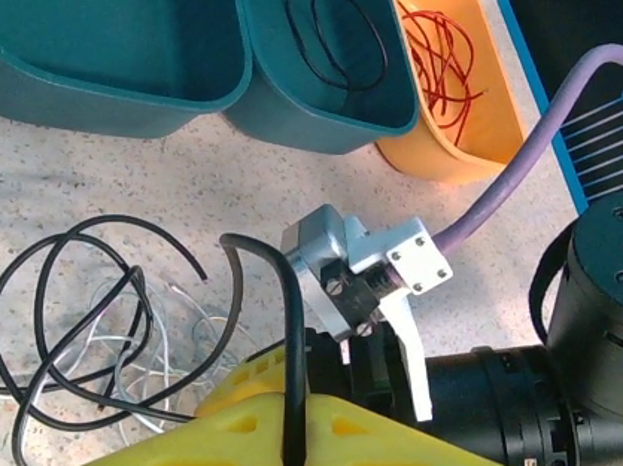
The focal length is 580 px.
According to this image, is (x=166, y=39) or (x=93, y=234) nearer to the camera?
(x=93, y=234)

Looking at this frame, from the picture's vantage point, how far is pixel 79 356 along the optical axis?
0.281m

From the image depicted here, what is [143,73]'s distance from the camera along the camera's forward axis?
0.362 metres

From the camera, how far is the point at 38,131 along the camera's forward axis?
306 mm

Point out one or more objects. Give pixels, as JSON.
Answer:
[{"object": "black cable", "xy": [91, 320]}, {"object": "white cable", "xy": [164, 352]}]

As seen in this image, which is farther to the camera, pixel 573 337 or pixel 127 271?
pixel 127 271

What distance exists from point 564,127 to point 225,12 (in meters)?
0.636

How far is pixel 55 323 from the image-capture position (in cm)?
28.0

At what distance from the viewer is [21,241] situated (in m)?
0.282

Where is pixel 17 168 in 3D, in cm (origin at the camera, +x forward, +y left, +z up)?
(29.2, 15.3, 3.3)

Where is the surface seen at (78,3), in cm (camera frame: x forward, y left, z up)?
(34.6, 14.4, 14.2)

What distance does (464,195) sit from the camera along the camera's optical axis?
0.582m

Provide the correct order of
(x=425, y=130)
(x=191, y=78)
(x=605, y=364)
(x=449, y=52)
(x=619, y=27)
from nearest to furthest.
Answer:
1. (x=605, y=364)
2. (x=191, y=78)
3. (x=425, y=130)
4. (x=449, y=52)
5. (x=619, y=27)

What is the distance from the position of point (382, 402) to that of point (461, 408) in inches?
1.19

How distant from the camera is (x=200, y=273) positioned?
13.52 inches

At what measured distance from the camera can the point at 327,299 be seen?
20.4 centimetres

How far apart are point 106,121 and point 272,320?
158 millimetres

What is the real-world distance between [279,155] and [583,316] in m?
0.276
